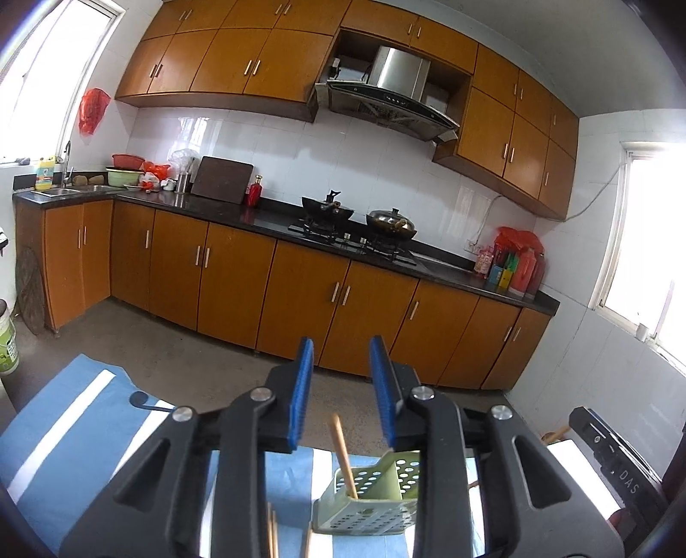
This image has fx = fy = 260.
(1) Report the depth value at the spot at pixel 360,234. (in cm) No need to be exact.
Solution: 155 cm.
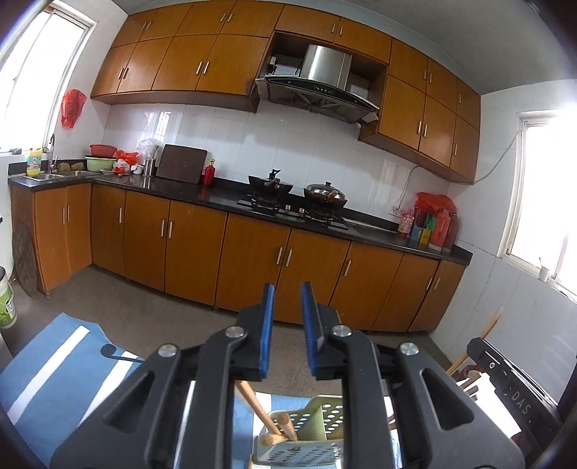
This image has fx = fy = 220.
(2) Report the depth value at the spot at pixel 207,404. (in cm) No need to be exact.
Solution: 4 cm.
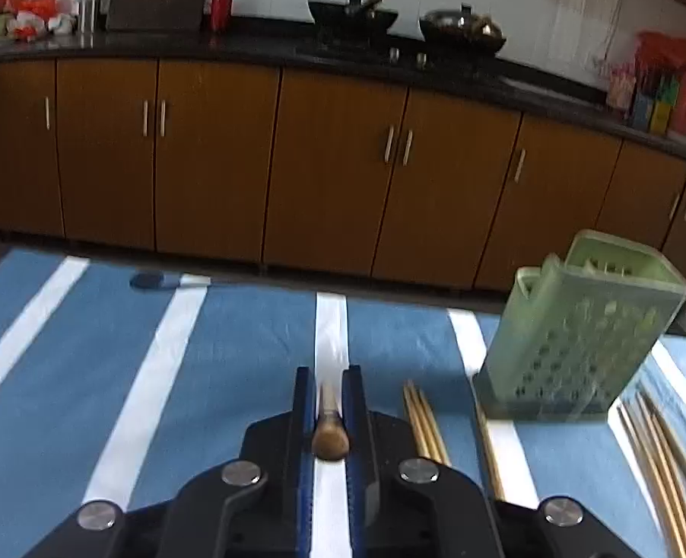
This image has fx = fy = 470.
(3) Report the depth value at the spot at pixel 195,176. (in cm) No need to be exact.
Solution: 140 cm.
